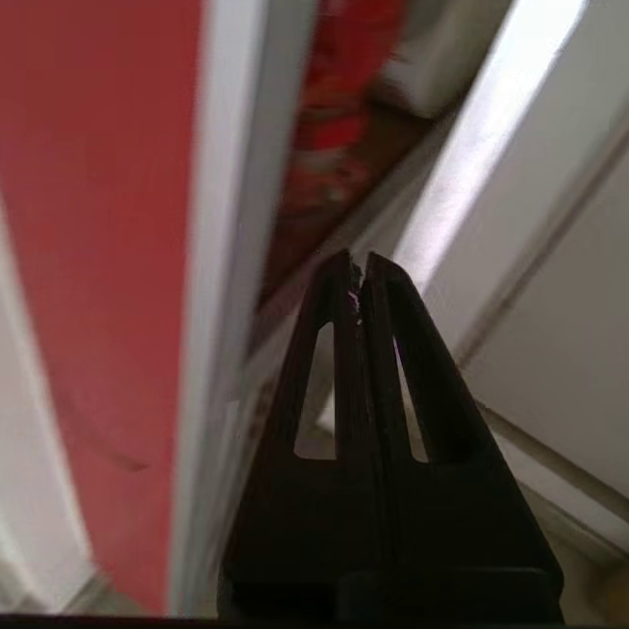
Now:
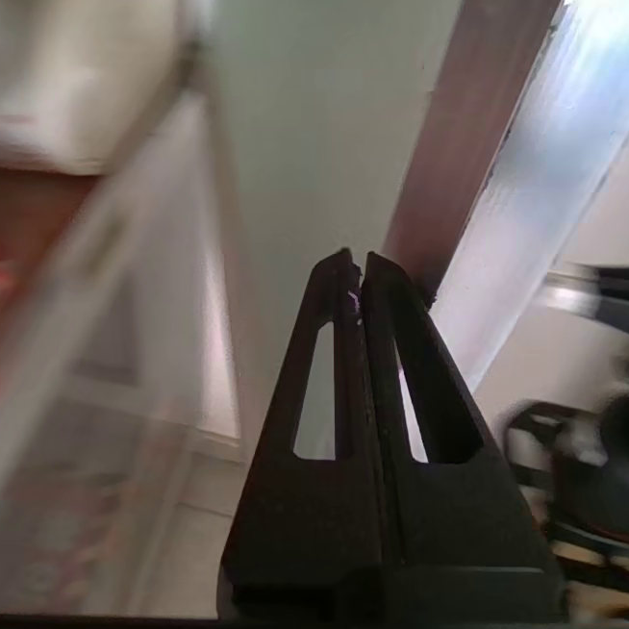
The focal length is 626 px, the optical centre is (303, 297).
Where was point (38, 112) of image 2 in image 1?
[426, 58]
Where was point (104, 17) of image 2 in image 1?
out of view
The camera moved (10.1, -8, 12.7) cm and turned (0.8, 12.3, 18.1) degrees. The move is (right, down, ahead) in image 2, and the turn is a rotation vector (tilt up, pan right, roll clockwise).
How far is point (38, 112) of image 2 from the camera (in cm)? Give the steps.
Same point in image 1: (426, 58)
Lens distortion: small
Without the rotation = (426, 58) rotated by (-0.8, -12.3, -18.1) degrees = (214, 64)
Shift in x = 214 - 38 = 176 px
Pixels from centre = 214 - 303 = -89 px
Depth = (focal length * move right - pixels from centre * move ahead) / shift = (626 * 10.1 - (-89) * 12.7) / 176 = (6322.6 - (-1130.3)) / 176 = 7452.9 / 176 = 42.3 cm
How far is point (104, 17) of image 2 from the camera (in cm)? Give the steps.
Same point in image 1: out of view, so can't triangulate
Depth by eye ~ 48.3 cm
